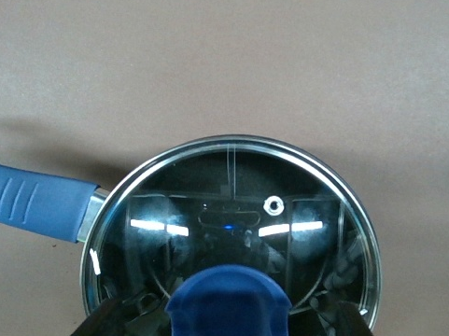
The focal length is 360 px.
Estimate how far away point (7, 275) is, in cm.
29.1
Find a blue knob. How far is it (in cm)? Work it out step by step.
Position in the image: (229, 327)
Endpoints: (171, 334), (287, 325)
Apparent size = sqrt((287 - 171)**2 + (334 - 325)**2) = 116 px
True size ~ 5.2 cm
Distance = focal length * true size / apparent size = 360 * 5.2 / 116 = 16.1 cm
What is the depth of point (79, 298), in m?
0.295
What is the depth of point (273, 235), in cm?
21.4
